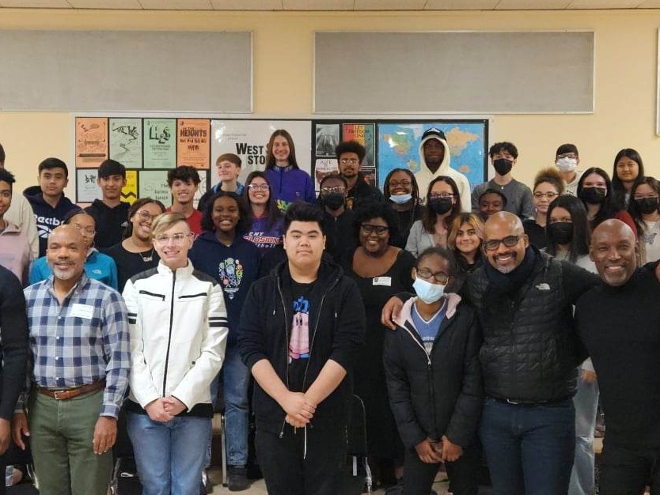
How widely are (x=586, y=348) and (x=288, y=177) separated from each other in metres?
2.60

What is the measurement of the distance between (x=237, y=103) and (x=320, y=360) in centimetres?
472

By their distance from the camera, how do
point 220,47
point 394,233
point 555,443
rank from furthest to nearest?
point 220,47 → point 394,233 → point 555,443

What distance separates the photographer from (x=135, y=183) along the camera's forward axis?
826 centimetres

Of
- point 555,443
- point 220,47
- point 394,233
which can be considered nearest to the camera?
point 555,443

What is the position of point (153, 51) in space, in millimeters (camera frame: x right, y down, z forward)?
(-1567, -1737, 8192)

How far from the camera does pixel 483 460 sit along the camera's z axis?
384 centimetres

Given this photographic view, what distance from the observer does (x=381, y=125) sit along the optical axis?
27.0 ft

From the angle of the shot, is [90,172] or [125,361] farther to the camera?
[90,172]

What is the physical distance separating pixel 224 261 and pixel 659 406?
2.19m

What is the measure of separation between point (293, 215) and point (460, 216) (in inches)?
28.5

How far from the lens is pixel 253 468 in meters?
4.76

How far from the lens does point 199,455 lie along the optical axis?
3957 millimetres

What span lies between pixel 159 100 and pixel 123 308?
464 cm

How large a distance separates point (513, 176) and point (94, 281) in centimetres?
527

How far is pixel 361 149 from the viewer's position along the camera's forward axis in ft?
18.1

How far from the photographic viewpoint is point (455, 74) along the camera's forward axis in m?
8.23

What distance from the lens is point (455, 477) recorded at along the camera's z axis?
3796 mm

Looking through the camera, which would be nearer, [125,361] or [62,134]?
[125,361]

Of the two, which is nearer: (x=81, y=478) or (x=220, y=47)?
(x=81, y=478)

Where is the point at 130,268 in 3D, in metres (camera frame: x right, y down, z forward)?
(-0.95, 0.10, 4.41)

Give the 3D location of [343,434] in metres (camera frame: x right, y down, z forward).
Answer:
(0.05, 0.79, 3.96)

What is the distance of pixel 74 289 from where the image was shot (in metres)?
3.81
